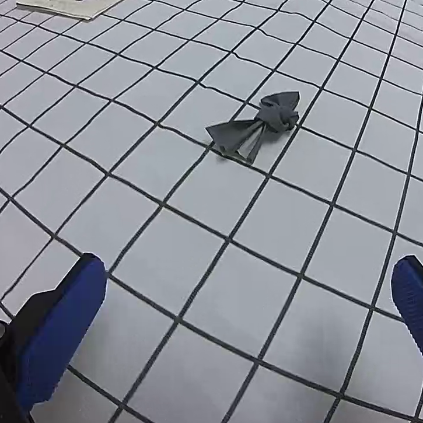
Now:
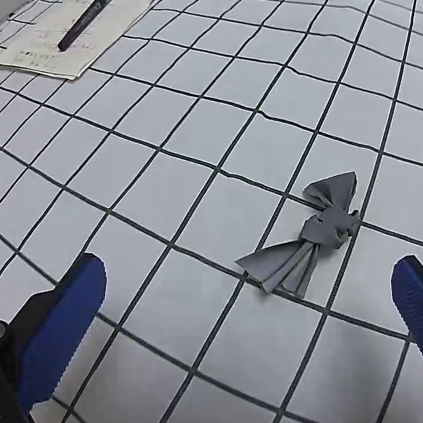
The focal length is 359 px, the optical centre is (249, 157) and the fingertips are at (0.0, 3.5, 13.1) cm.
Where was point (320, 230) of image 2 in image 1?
[268, 115]
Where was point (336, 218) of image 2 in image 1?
[281, 111]
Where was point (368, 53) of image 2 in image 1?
[323, 28]
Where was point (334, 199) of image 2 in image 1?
[281, 104]
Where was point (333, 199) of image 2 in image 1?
[280, 104]
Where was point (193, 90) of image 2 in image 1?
[184, 35]
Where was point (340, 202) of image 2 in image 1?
[285, 106]
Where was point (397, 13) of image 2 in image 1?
[353, 7]
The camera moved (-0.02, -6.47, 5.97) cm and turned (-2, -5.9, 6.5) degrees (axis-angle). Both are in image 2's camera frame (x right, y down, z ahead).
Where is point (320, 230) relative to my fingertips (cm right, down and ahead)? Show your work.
Match in image 1: (268, 115)
Lens distortion: small
With the camera's turn undone = (268, 115) rotated by (2, 5.9, -6.5) degrees = (300, 98)
Disparity in y = 98 − 230 = -132 px
Pixels from centre = 98 − 157 = -59 px
Depth = (focal length × move down − pixels from centre × move ahead) ÷ disparity = (359 × (-6.47) − (-59) × 5.97) ÷ (-132) = (-2322.73 − (-352.23)) ÷ (-132) = -1970.5 ÷ (-132) = 14.9 cm
Right of the camera = (x − centre x) × depth ÷ focal length = (320 − 249) × 14.9 ÷ 359 = 2.9 cm
Down from the camera = (y − centre y) × depth ÷ focal length = (230 − 157) × 14.9 ÷ 359 = 3.0 cm
From the fingertips = (right, down, depth) − fingertips = (2.9, 3.0, 14.9) − (0.0, 3.5, 13.1) = (2.9, -0.5, 1.8) cm
Between the fingers? no
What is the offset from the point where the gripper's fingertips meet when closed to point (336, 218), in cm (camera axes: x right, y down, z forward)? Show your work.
Match in image 1: (281, 111)
Lens distortion: small
With the camera's turn undone = (281, 111) rotated by (2, 5.9, -6.5) degrees = (313, 92)
Disparity in y = 92 − 218 = -126 px
Pixels from centre = 92 − 157 = -65 px
Depth = (focal length × move down − pixels from centre × move ahead) ÷ disparity = (359 × (-6.47) − (-65) × 5.97) ÷ (-126) = (-2322.73 − (-388.05)) ÷ (-126) = -1934.68 ÷ (-126) = 15.4 cm
Right of the camera = (x − centre x) × depth ÷ focal length = (336 − 249) × 15.4 ÷ 359 = 3.7 cm
Down from the camera = (y − centre y) × depth ÷ focal length = (218 − 157) × 15.4 ÷ 359 = 2.6 cm
From the fingertips = (right, down, depth) − fingertips = (3.7, 2.6, 15.4) − (0.0, 3.5, 13.1) = (3.7, -0.9, 2.3) cm
Between the fingers? no
